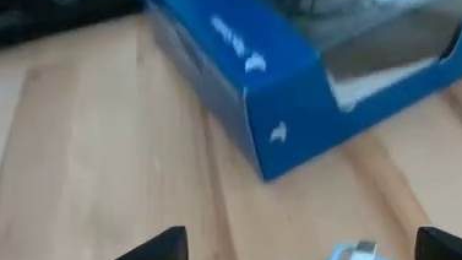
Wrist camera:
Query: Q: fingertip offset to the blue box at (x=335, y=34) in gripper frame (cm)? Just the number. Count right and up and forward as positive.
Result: (2.2, 5.0, 10.8)
